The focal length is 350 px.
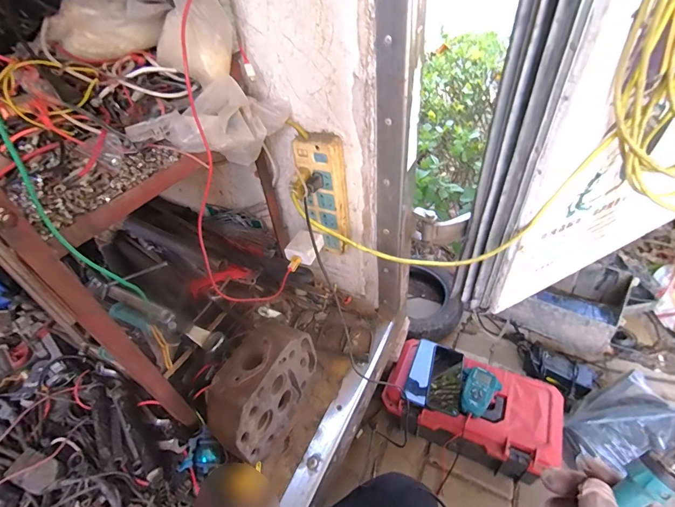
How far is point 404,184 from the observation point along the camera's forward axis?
0.559m

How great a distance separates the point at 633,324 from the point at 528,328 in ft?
1.083

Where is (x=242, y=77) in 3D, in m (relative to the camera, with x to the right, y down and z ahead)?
(-0.137, -0.254, 0.501)

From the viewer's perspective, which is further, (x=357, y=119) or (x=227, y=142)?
(x=357, y=119)

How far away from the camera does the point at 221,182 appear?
2.450 ft

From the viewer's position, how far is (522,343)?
1035mm

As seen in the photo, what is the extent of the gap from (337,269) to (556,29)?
20.76 inches

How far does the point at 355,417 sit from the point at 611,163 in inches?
24.54

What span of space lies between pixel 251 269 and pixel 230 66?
0.367m

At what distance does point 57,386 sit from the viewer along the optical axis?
2.133 feet

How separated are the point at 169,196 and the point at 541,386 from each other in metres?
0.975

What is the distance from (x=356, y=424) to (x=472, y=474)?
34.8 cm

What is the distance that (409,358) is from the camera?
841 mm

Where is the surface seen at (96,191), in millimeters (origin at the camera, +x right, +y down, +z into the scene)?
(-281, -73, 404)

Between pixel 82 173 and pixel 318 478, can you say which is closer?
pixel 82 173

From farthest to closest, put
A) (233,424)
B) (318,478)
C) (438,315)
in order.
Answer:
(438,315) > (318,478) > (233,424)

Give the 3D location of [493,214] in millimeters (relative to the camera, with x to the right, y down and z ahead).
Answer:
(269, -67, 596)

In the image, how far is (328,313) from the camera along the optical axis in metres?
0.764

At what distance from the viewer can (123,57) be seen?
0.473m

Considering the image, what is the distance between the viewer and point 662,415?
72.8 centimetres

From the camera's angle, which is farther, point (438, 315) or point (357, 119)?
point (438, 315)

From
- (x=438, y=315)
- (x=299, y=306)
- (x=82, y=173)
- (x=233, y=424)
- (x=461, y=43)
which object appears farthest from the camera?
(x=461, y=43)

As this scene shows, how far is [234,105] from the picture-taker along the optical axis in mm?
470
